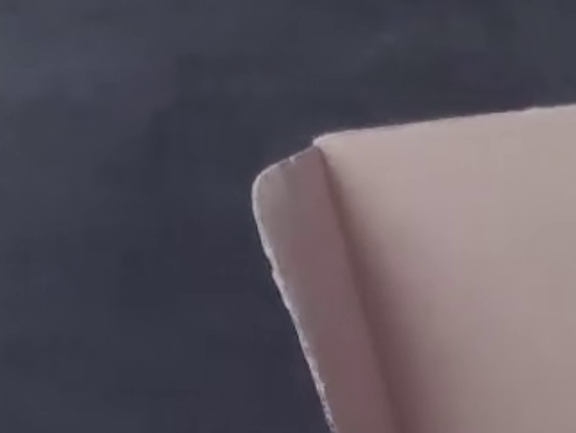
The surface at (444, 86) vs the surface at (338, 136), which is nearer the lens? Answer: The surface at (338, 136).
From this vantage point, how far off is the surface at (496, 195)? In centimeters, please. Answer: Approximately 34.3 centimetres.
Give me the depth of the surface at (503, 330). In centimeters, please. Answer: Approximately 32.5 centimetres.
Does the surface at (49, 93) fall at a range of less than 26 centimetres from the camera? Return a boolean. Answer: False
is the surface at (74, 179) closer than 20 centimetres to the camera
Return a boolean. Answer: False
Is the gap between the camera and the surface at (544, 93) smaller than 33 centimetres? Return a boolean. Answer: False
